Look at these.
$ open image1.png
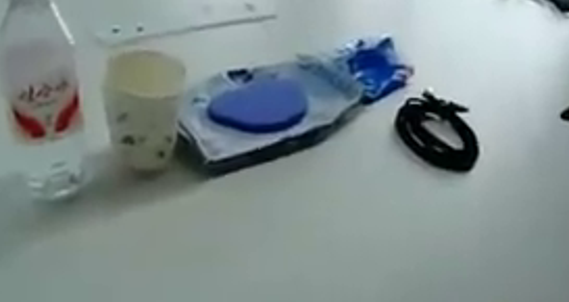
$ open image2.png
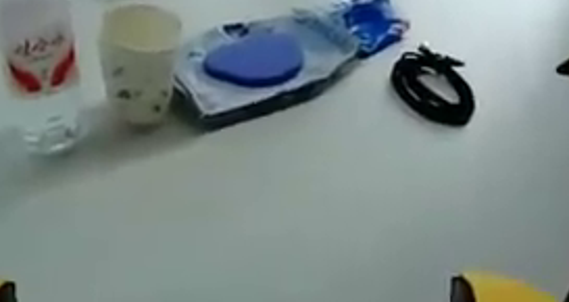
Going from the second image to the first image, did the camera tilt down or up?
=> up
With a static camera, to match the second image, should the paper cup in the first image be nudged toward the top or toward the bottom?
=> toward the top
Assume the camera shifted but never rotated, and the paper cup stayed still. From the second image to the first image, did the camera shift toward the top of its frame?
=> yes
